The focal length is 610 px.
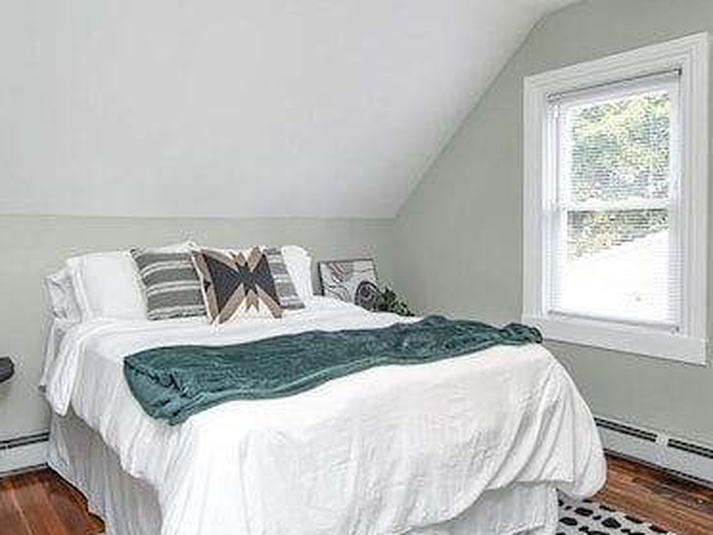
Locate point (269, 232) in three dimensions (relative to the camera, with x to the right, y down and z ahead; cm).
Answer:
(-57, -22, 394)

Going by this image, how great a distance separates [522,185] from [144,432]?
9.19 feet

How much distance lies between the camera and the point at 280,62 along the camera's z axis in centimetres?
309

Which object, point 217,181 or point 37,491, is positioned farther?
point 217,181

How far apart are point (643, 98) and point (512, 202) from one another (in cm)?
86

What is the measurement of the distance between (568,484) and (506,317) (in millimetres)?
1634

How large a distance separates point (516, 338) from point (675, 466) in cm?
140

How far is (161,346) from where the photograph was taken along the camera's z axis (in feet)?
7.26

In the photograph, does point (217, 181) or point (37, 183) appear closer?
point (37, 183)

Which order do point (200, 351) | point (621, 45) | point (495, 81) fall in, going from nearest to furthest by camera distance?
point (200, 351), point (621, 45), point (495, 81)

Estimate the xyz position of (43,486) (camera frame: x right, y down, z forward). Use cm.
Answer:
(-150, 104, 272)

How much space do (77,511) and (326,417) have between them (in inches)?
60.9

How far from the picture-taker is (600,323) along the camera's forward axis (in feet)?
11.4

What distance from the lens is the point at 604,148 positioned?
3.48 meters

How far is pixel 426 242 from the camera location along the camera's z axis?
4425 mm

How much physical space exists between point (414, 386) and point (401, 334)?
50 centimetres

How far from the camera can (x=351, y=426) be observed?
5.52 feet

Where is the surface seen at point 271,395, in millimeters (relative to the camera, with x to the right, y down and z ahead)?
(-232, 347, 1613)

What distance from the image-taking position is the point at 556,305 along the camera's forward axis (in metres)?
3.70

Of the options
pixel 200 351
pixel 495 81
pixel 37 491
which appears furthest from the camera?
pixel 495 81

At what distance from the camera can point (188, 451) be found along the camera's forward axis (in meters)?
1.43

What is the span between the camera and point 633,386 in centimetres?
330

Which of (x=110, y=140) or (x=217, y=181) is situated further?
(x=217, y=181)
